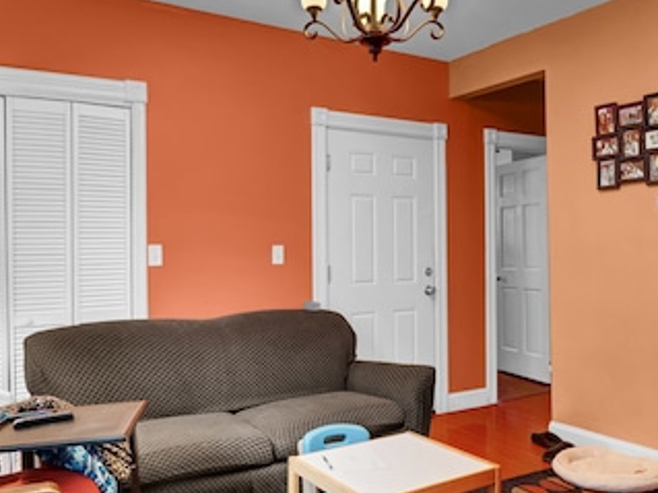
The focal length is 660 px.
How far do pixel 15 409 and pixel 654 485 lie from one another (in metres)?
2.86

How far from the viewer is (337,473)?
2.16 meters

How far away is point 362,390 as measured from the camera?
3.59m

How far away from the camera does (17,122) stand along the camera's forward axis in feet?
11.2

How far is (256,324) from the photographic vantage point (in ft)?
12.0

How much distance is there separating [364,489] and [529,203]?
172 inches

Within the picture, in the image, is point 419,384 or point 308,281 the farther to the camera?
point 308,281

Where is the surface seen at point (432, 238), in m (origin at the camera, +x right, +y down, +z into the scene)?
(0.76, -0.06, 4.75)

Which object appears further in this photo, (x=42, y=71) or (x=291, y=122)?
(x=291, y=122)

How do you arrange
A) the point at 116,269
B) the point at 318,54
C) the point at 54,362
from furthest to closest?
the point at 318,54
the point at 116,269
the point at 54,362

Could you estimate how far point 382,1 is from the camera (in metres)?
2.36

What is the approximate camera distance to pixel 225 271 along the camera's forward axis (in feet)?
12.9

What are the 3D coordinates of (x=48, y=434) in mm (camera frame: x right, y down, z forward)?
(-888, 598, 2143)

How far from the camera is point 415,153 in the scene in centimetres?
469

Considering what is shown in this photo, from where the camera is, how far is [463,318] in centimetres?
486

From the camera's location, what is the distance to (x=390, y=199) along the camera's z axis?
4.59 m

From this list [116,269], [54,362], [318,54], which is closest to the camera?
[54,362]

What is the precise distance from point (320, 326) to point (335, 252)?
0.72 metres

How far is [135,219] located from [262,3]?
4.61 feet

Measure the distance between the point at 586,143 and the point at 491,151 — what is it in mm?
1258

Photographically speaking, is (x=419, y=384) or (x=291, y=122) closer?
(x=419, y=384)

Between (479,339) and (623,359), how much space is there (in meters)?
1.47

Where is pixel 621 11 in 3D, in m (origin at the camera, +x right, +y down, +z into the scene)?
(1.63, -1.31, 3.56)
